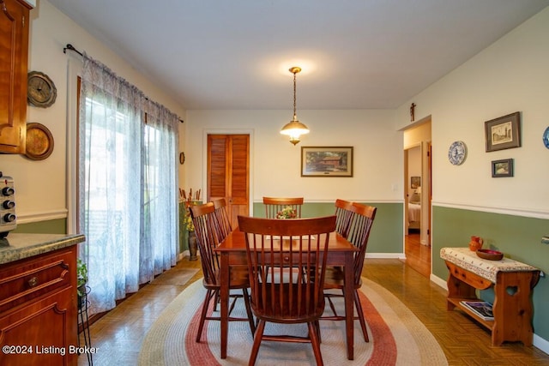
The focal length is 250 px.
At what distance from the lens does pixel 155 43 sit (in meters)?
2.38

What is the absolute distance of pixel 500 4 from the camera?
1842mm

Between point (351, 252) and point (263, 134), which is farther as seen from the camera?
point (263, 134)

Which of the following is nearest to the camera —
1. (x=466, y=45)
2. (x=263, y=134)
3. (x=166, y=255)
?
(x=466, y=45)

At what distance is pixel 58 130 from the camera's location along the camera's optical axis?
1928 millimetres

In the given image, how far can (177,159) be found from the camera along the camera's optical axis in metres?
4.00

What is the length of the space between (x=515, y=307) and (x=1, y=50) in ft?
12.1

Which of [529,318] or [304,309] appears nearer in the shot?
[304,309]

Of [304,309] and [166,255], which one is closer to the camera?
[304,309]

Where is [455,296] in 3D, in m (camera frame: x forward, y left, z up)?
(2.48, -1.77, -1.11)

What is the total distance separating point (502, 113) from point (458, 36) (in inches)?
31.4

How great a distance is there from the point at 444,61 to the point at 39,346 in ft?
12.7

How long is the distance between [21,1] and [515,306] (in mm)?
3795

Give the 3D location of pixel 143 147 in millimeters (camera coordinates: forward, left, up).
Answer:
(2988, 1540, 424)

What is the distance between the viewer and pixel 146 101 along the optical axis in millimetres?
3053

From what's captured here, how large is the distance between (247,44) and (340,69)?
1123 mm

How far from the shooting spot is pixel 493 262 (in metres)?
2.05

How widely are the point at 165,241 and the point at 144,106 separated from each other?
1792 mm

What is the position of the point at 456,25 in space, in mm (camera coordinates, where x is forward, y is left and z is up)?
(2076, -1491, 1291)

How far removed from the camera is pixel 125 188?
2615 mm

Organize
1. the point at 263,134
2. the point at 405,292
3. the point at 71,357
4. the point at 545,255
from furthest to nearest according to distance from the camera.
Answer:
the point at 263,134 → the point at 405,292 → the point at 545,255 → the point at 71,357

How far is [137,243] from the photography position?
9.09 feet

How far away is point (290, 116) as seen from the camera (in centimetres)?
449
